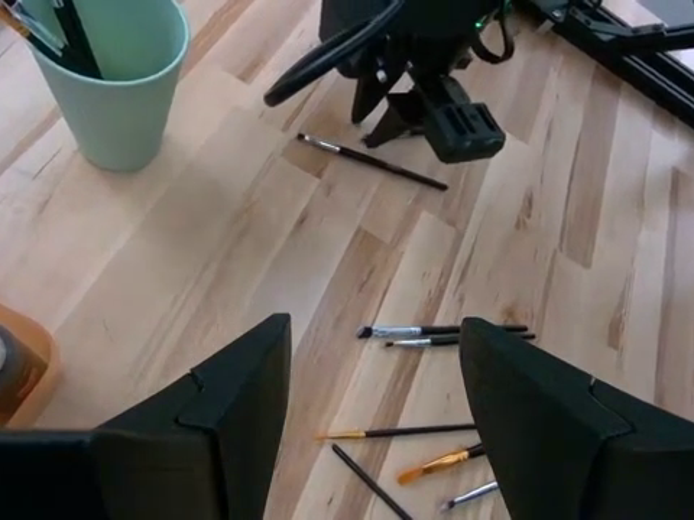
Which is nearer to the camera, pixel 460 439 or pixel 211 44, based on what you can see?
pixel 460 439

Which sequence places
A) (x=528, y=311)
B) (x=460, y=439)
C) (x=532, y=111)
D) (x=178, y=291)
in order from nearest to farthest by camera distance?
(x=178, y=291)
(x=460, y=439)
(x=528, y=311)
(x=532, y=111)

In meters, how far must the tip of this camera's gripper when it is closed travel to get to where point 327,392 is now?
0.223

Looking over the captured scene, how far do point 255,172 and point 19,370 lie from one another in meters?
0.213

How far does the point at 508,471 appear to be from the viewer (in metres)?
0.083

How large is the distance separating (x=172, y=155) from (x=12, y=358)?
192 mm

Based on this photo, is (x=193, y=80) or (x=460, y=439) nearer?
(x=460, y=439)

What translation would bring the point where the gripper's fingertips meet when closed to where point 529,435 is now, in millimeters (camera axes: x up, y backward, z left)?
(-8, 35, -22)

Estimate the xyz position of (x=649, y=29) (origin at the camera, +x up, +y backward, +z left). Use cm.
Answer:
(28.0, -57.4, -36.7)

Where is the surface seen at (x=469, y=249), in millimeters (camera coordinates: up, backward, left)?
(9, -410, -106)

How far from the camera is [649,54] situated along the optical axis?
1.944 ft

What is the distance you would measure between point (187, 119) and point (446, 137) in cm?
19.6

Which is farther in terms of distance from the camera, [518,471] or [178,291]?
[178,291]

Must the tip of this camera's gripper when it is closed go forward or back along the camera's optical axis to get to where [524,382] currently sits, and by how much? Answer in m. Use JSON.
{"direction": "back", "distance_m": 0.033}

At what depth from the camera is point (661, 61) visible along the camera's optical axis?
1.988 ft

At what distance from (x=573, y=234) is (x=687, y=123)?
30.6cm

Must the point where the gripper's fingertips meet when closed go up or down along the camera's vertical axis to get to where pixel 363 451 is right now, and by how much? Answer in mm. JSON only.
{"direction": "down", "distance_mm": 109}

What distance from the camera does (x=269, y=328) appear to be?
0.318 feet

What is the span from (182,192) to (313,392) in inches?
6.63

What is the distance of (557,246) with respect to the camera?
0.449 metres

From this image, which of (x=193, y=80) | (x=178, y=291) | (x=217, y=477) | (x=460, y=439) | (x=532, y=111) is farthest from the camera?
(x=532, y=111)

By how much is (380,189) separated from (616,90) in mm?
387

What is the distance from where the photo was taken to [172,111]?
0.354 meters

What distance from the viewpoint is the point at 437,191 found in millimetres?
421

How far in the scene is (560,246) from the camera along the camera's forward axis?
0.451 metres

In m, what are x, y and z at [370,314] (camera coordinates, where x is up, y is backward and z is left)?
(-0.041, -0.353, -0.018)

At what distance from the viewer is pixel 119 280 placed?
29.6cm
